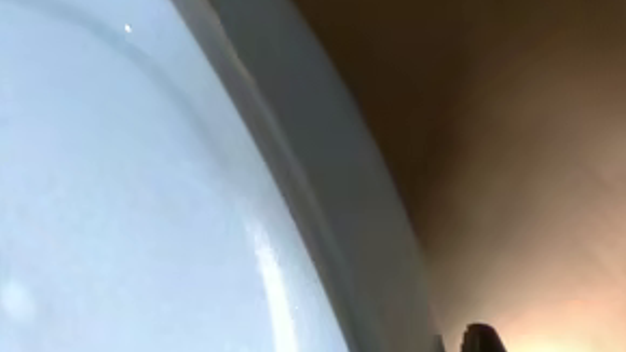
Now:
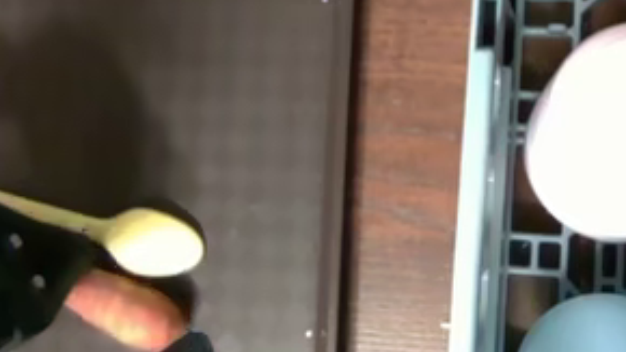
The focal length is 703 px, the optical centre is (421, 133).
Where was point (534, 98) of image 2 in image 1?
out of view
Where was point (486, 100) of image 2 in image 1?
out of view
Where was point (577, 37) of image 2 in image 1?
out of view
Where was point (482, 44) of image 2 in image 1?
out of view
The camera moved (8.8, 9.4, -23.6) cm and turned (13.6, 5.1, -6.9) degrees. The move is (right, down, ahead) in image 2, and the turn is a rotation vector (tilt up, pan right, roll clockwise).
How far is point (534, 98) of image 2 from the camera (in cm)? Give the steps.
Match in image 1: out of view, so can't triangulate
Depth by eye: about 33.2 cm
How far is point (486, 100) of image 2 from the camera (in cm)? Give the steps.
Match in image 1: out of view, so can't triangulate
Depth by eye: about 25.2 cm
